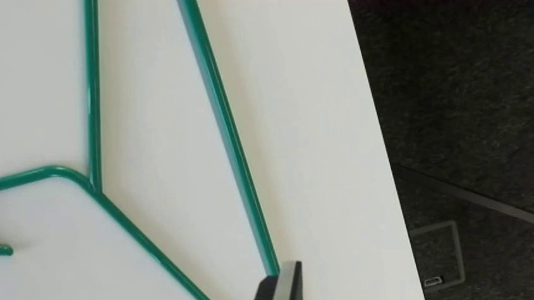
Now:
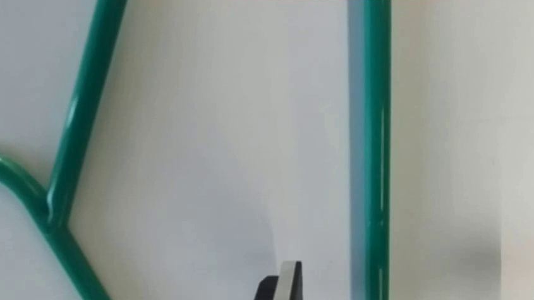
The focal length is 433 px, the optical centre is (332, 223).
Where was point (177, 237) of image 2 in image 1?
[153, 186]
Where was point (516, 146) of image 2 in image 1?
[296, 109]
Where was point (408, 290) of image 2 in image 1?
[267, 187]
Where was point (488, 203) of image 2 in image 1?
[291, 139]
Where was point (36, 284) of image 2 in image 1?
[96, 221]
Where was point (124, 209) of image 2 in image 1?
[125, 178]
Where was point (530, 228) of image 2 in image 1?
[315, 146]
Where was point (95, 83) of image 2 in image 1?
[95, 125]
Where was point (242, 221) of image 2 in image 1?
[180, 172]
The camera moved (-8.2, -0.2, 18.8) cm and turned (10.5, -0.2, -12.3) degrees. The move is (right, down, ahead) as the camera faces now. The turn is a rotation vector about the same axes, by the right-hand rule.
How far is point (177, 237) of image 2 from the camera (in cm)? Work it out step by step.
Same point in image 1: (153, 186)
Lens distortion: small
Without the rotation = (153, 186) rotated by (-10.5, 0.2, 12.3) degrees = (159, 228)
Disparity in x = 159 - 177 = -18 px
Pixels from centre = 159 - 332 = -173 px
Depth = (focal length · move right - pixels from centre · move ahead) / disparity = (433 · (-8.2) - (-173) · 18.8) / (-18) = (-3550.6 - (-3252.4)) / (-18) = -298.2 / (-18) = 16.6 cm
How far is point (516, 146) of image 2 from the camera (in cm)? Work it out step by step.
Same point in image 1: (296, 109)
Lens distortion: small
Without the rotation = (296, 109) rotated by (-10.5, 0.2, 12.3) degrees = (315, 186)
Disparity in x = 315 - 516 = -201 px
Pixels from centre = 315 - 332 = -17 px
Depth = (focal length · move right - pixels from centre · move ahead) / disparity = (433 · (-8.2) - (-17) · 18.8) / (-201) = (-3550.6 - (-319.6)) / (-201) = -3231 / (-201) = 16.1 cm
